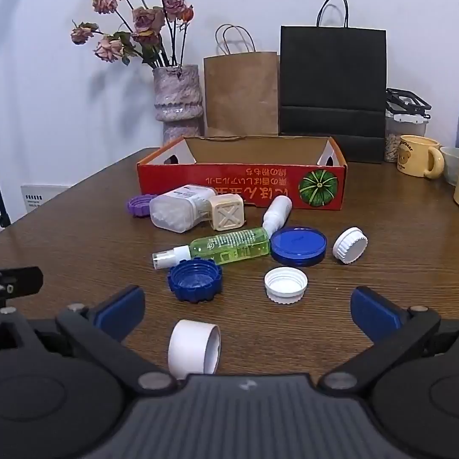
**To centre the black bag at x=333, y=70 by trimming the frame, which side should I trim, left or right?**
left

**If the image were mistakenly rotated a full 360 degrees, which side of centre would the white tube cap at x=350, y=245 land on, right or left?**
right

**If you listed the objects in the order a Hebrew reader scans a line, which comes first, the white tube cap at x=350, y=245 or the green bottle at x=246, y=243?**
the white tube cap

